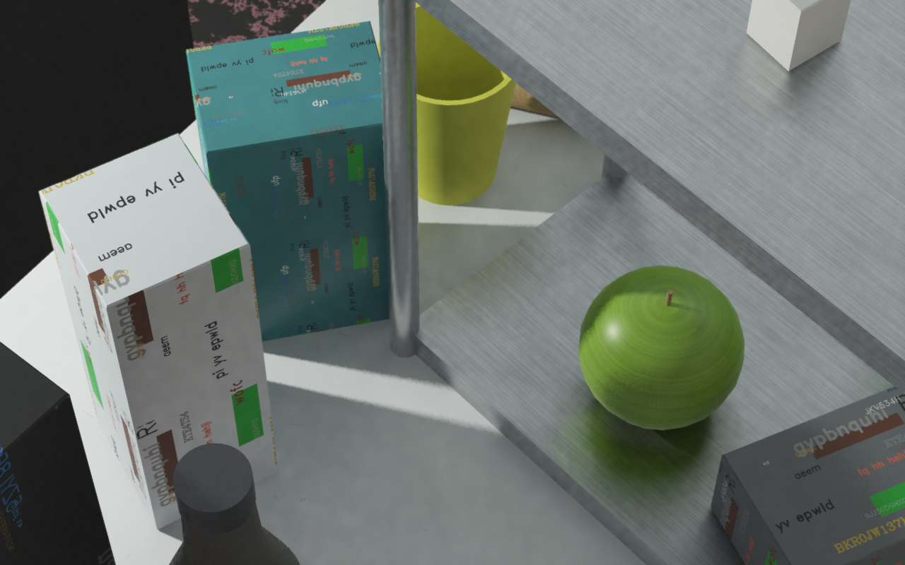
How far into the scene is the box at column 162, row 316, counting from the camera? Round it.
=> around 35 in
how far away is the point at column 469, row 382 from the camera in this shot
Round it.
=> around 41 in
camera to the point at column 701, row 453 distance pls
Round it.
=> around 41 in
